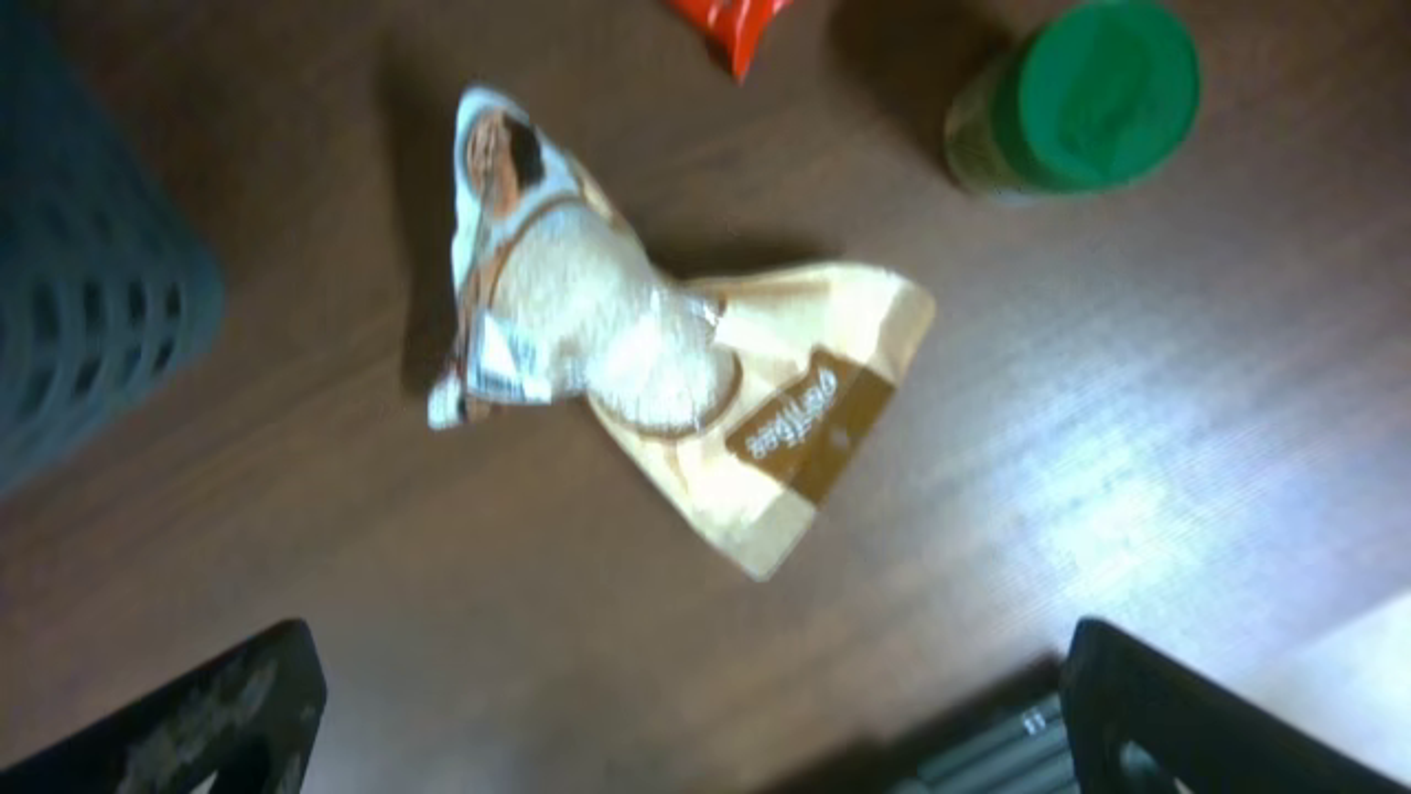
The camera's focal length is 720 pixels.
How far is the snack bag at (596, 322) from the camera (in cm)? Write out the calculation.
True span ≈ 19.7 cm
Edges: (453, 258), (859, 441)
Span in the image = sqrt((859 - 453)^2 + (441 - 258)^2) = 445 px
Distance = focal length * true span / span in the image = 720 * 19.7 / 445 = 31.9 cm
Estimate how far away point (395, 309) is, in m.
0.35
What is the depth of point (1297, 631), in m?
0.39
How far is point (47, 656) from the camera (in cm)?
38.4
